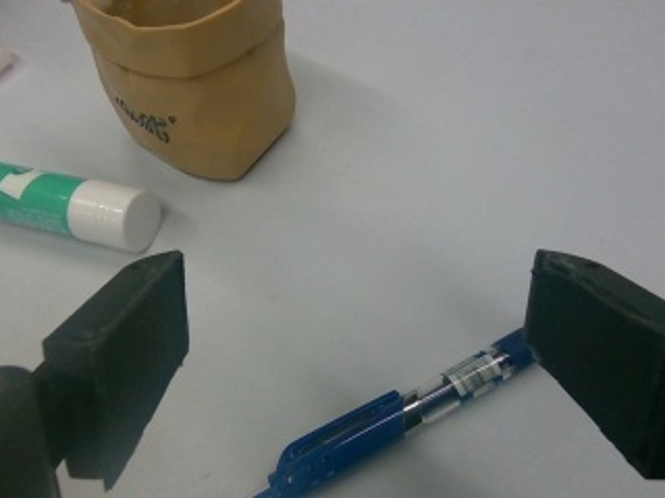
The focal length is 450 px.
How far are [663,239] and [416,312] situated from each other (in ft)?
0.34

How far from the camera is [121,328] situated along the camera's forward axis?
0.07 metres

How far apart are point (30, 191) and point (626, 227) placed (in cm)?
23.7

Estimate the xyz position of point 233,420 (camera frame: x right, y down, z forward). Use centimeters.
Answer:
(-3.3, 5.7, 14.9)

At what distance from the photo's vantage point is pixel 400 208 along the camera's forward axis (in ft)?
0.63

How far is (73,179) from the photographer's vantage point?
0.18 metres

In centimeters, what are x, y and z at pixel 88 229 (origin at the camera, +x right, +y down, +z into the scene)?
(-9.4, -0.8, 16.9)

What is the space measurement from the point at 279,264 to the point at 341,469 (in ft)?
0.26

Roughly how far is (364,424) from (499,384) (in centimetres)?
4.8

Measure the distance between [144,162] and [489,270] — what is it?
16.1 centimetres

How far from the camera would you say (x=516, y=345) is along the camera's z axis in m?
0.15

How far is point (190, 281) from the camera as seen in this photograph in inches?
6.99

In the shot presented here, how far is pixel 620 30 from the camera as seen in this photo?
0.25m

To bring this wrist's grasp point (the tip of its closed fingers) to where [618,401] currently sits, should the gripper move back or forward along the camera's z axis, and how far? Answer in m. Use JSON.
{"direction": "back", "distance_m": 0.038}

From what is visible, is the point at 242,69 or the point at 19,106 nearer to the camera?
the point at 242,69

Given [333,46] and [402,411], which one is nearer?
[402,411]

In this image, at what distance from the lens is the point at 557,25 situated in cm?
25.1

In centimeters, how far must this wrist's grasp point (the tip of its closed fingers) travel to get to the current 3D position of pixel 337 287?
6.2

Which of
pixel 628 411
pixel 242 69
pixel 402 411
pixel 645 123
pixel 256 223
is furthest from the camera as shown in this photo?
pixel 645 123

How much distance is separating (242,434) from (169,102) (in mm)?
119

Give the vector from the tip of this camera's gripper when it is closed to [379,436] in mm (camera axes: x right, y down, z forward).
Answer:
(10, 50, 24)

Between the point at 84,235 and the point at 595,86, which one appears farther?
the point at 595,86

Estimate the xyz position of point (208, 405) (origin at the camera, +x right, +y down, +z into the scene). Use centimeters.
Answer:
(-4.2, 5.3, 15.2)

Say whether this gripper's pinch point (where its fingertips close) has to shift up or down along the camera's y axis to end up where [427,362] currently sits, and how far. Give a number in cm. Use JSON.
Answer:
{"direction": "down", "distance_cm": 3.3}

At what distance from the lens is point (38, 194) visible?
17.2 cm

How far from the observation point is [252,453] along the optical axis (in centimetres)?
14.4

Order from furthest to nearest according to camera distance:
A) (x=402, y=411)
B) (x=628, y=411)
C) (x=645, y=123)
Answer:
(x=645, y=123) > (x=402, y=411) > (x=628, y=411)
